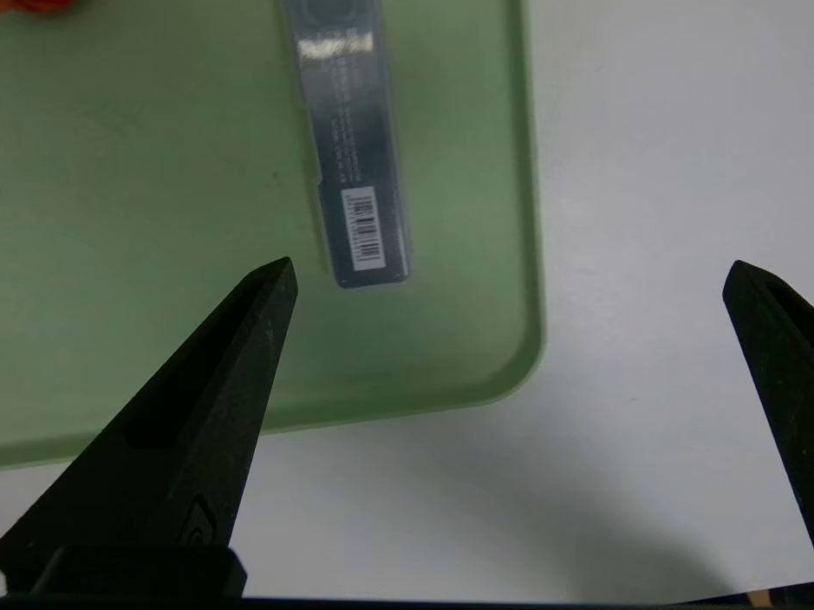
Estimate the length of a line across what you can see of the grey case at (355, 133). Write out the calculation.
Actual size ≈ 3.1 cm
Endpoints: (312, 139), (392, 129)
Apparent size = √((392 − 312)² + (139 − 129)²) = 81 px
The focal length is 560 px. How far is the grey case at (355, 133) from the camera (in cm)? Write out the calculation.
Distance = focal length × actual size / apparent size = 560 × 3.1 / 81 = 21.4 cm
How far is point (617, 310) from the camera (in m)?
0.276
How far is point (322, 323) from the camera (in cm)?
26.2
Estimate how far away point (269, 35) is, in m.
0.220
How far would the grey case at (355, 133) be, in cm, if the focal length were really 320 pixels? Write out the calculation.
Distance = focal length × actual size / apparent size = 320 × 3.1 / 81 = 12.2 cm
